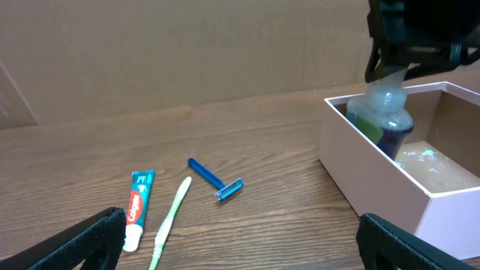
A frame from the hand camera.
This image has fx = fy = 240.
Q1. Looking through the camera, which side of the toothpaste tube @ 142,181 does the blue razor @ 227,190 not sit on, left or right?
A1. left

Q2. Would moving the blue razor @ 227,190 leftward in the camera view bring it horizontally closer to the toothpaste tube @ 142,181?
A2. yes

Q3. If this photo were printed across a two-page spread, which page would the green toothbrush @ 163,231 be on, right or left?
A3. left

